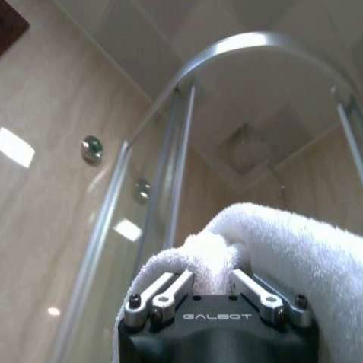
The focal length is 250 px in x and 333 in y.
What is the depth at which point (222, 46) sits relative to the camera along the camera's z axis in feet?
2.864

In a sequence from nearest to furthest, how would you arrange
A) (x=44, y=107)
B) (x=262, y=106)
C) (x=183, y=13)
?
(x=44, y=107) → (x=183, y=13) → (x=262, y=106)

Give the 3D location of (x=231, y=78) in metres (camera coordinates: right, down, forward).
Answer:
(0.263, -0.402, 1.271)

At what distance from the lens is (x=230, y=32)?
1.187 metres

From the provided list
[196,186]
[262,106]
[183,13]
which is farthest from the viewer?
[196,186]

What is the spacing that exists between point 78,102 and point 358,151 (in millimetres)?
1114

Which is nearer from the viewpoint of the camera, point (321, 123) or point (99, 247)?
point (99, 247)

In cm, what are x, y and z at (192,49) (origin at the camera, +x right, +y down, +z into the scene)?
(5.6, -50.5, 125.9)

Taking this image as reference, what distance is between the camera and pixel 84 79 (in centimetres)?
122.4

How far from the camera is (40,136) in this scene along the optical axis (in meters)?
0.977

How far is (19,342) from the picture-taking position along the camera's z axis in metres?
0.712

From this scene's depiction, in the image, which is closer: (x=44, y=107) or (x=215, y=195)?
(x=44, y=107)

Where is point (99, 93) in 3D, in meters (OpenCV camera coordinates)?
(-0.404, -0.328, 1.246)

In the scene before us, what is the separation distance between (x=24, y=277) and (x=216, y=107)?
105.7 cm

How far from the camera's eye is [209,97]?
1361 mm

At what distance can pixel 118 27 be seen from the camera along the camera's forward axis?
1267 mm

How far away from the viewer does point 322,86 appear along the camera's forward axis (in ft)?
3.992

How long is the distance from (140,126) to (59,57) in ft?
1.484

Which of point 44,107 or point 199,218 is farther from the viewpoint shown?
point 199,218

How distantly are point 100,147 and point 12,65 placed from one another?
1.327 ft

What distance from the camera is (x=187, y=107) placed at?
2.841 ft

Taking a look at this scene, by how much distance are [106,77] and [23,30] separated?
36.7cm

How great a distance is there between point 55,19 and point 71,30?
0.243 ft
